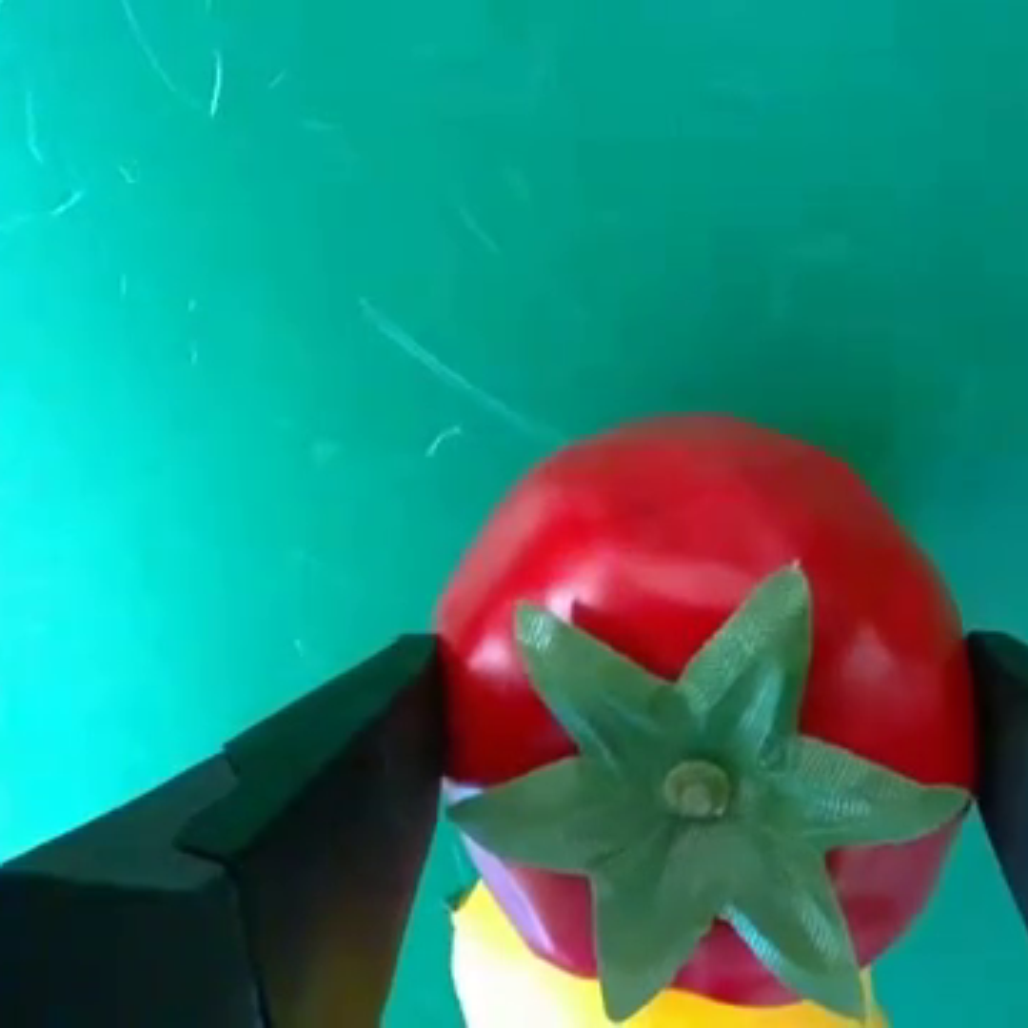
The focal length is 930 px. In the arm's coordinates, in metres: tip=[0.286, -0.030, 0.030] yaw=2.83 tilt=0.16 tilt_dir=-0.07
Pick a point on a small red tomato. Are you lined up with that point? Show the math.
Small red tomato: at (703, 712)
Going straight down, the gripper lands at: (711, 684)
Offset right in the picture ~ 0.000 m
Offset up in the picture ~ 0.012 m, ignoring height (the point only appears below the landing spot because of the viewpoint)
Picture right, in the arm's axes = (cos(yaw), sin(yaw)) = (cos(2.83), sin(2.83)) = (-0.952, 0.307)
Picture up, in the arm's axes = (-sin(yaw), cos(yaw)) = (-0.307, -0.952)
Move = offset right * picture right + offset up * picture up = 0.000 * (-0.952, 0.307) + 0.012 * (-0.307, -0.952) = (-0.004, -0.011) m
New position = tip + move = (0.286, -0.030) + (-0.004, -0.011) = (0.282, -0.041) m
Distance to move = sqrt((-0.004)**2 + (-0.011)**2) = 0.012 m
Lined up (within 0.02 m)? 0.012 < 0.02, so yes
